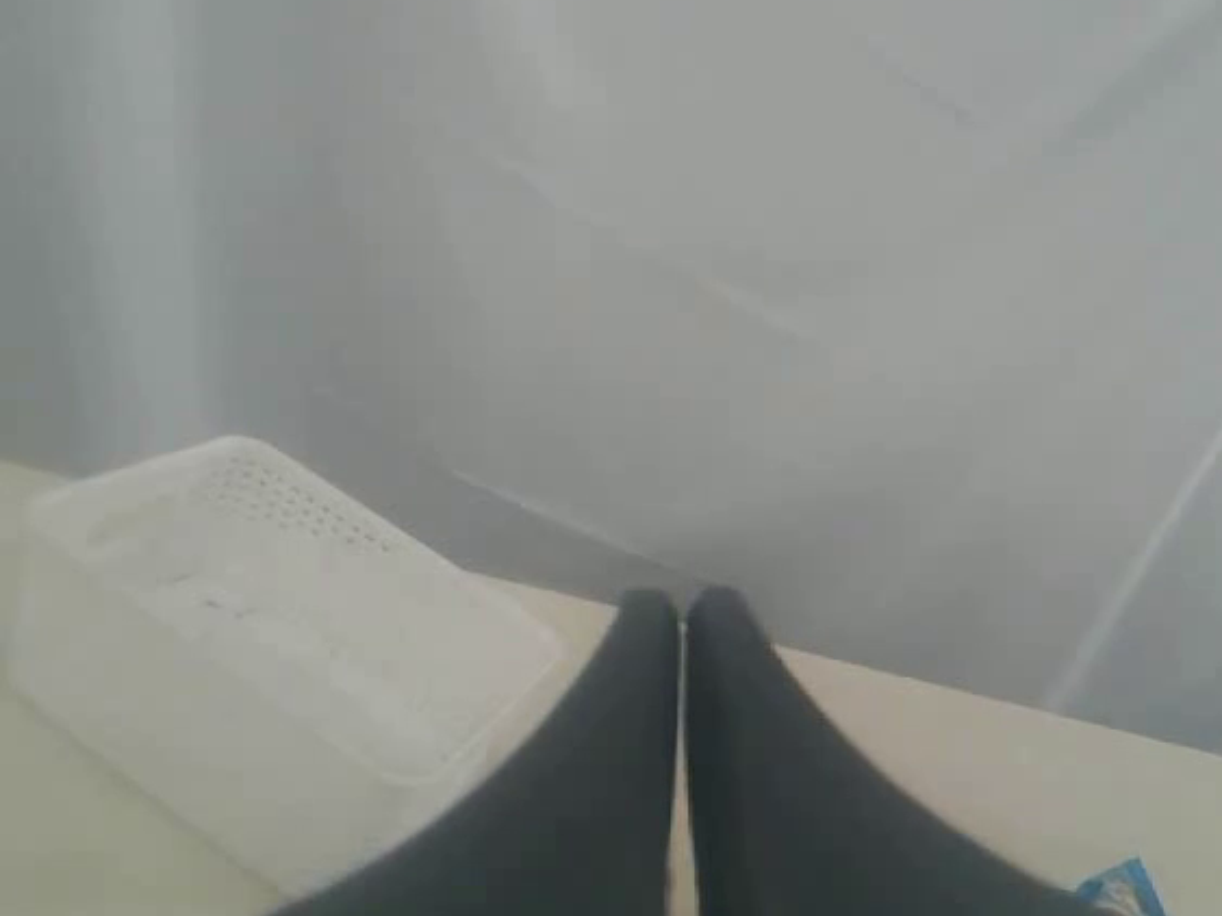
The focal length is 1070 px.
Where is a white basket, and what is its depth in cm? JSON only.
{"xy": [287, 667], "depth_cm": 59.7}
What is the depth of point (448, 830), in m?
0.07
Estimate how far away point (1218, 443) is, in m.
1.17
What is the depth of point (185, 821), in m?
0.48
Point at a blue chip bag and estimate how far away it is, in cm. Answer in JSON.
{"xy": [1121, 891], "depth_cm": 61.9}
